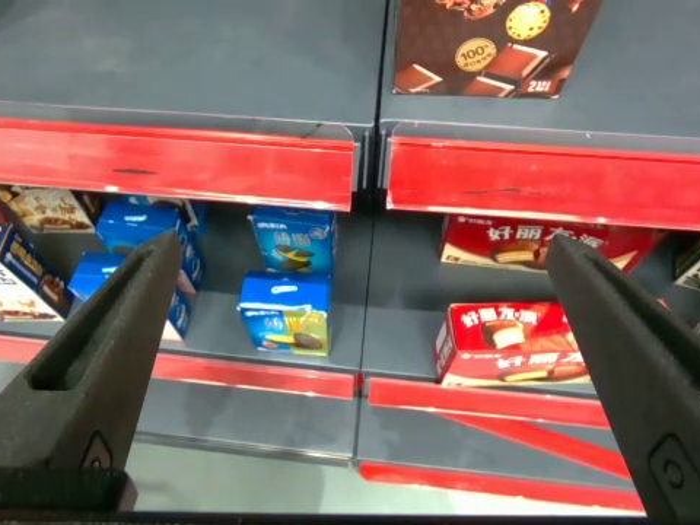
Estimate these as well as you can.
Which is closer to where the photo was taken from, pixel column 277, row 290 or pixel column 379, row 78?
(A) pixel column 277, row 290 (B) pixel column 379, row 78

(B) pixel column 379, row 78

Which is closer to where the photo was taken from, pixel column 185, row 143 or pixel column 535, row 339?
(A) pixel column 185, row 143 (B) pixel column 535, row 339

(A) pixel column 185, row 143

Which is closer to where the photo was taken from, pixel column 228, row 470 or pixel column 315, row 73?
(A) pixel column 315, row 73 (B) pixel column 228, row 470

(A) pixel column 315, row 73

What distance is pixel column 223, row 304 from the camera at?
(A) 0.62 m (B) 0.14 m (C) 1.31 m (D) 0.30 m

(A) 0.62 m

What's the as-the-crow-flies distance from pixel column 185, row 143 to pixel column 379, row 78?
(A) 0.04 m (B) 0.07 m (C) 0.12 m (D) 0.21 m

(C) 0.12 m

